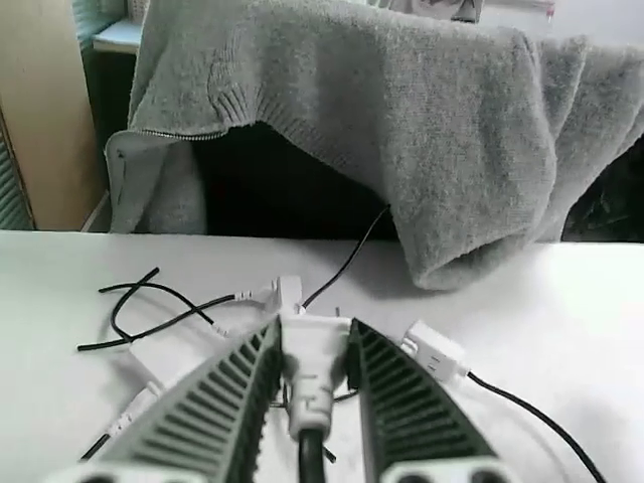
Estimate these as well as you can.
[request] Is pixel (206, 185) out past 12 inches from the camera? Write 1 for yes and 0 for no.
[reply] 1
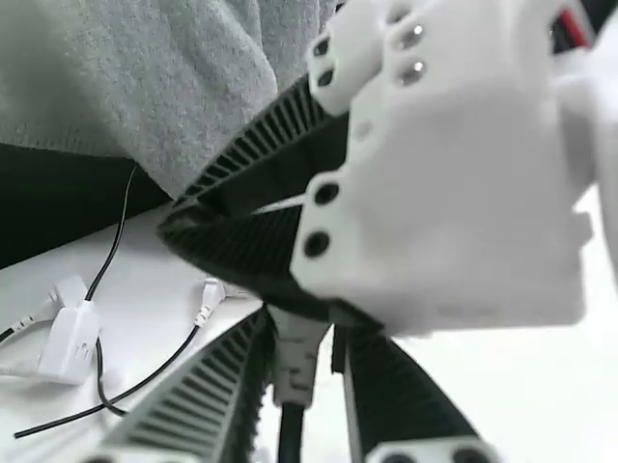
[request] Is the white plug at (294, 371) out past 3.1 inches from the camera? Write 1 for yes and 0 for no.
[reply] 1
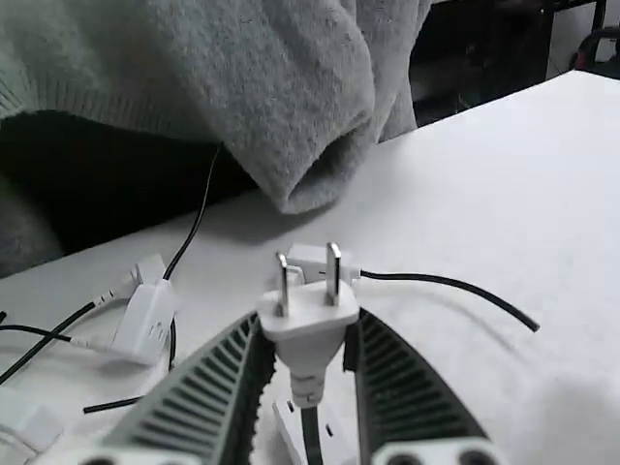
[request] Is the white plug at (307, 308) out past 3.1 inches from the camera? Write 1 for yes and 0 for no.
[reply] 1
